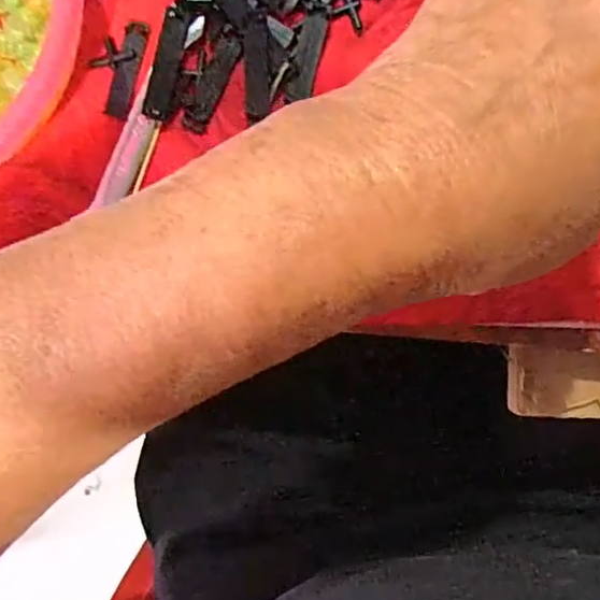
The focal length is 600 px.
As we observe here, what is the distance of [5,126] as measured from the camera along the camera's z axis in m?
0.215

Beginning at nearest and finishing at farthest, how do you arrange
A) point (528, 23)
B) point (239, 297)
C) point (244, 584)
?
point (239, 297) → point (528, 23) → point (244, 584)

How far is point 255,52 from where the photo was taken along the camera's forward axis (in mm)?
252

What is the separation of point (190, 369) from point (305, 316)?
26 millimetres

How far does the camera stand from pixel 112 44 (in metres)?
0.257

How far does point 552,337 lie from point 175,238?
186 millimetres

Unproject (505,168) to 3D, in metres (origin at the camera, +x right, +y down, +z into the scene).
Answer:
(0.044, -0.028, 0.128)

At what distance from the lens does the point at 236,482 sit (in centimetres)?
33.2

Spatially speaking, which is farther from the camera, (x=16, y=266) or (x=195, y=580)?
(x=195, y=580)

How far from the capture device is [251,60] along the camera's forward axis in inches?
9.95

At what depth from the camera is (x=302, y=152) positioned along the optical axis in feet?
0.419

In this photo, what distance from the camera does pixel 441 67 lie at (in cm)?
14.0

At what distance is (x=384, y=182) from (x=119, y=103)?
174 millimetres

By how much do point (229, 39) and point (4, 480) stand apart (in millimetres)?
199

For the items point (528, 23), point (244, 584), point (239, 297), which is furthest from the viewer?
point (244, 584)

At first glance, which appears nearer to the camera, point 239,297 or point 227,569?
point 239,297

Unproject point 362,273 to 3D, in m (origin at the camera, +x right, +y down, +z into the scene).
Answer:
(0.013, -0.005, 0.124)

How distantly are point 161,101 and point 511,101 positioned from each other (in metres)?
0.167

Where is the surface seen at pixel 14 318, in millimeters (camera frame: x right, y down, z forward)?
(-58, 4, 122)

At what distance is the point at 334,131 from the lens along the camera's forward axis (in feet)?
0.429

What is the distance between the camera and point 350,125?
0.132 metres

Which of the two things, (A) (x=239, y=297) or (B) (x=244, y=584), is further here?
(B) (x=244, y=584)

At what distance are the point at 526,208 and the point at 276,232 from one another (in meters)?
0.056
